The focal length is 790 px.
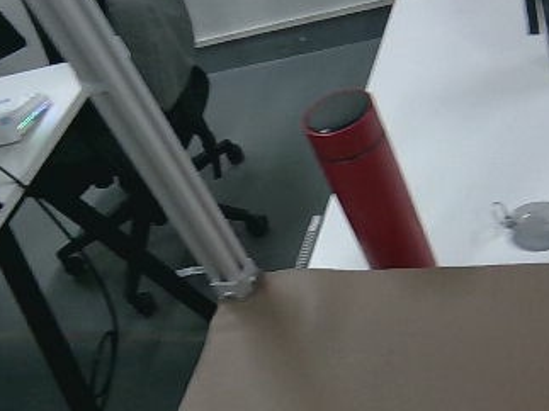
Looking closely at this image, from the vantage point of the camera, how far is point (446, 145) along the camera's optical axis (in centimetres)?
80.2

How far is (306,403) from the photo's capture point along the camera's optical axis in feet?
1.958

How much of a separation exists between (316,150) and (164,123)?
0.418 ft

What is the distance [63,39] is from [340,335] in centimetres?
30.9

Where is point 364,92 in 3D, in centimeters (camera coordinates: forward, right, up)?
(63.9, 7.2, 9.0)

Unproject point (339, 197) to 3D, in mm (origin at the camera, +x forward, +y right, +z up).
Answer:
(676, 55, 6)

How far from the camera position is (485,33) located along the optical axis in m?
0.918

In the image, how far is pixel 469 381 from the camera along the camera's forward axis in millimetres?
560

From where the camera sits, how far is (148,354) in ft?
6.201

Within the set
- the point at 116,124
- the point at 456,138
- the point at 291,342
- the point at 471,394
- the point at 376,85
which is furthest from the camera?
the point at 376,85

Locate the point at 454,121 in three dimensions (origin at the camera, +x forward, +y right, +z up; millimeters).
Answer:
(825, 185, 86)

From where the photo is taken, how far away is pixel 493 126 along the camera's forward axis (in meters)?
0.797

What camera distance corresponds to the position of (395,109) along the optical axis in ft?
2.883

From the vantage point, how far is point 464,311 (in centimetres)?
60.6

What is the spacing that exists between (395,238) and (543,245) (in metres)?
0.120

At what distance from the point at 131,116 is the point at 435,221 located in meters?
0.302

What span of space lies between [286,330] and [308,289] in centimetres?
4.6

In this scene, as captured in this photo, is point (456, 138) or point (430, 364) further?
point (456, 138)

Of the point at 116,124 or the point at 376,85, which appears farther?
the point at 376,85

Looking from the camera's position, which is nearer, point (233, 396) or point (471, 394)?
point (471, 394)

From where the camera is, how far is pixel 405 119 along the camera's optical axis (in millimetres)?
859

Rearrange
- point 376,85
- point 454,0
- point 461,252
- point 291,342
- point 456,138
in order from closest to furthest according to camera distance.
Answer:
point 291,342 < point 461,252 < point 456,138 < point 376,85 < point 454,0

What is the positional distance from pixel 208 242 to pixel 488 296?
0.234 meters
